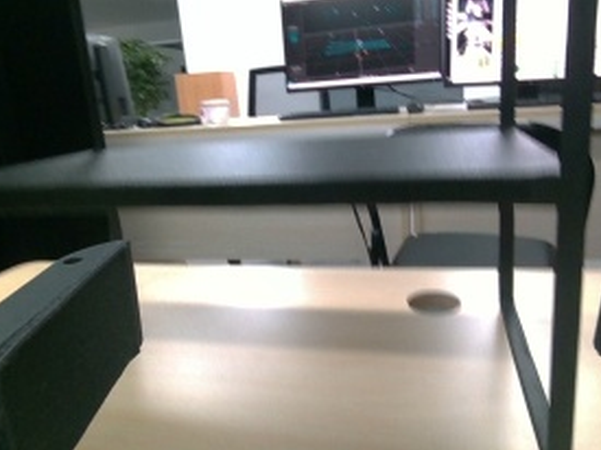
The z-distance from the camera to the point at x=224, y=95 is 420.3 cm.
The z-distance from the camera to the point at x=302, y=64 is 194.5 cm.
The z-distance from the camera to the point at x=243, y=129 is 169.2 cm.
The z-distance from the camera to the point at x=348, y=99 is 239.1 cm.
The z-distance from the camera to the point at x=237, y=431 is 33.7 cm.
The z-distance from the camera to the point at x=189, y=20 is 429.8 cm.
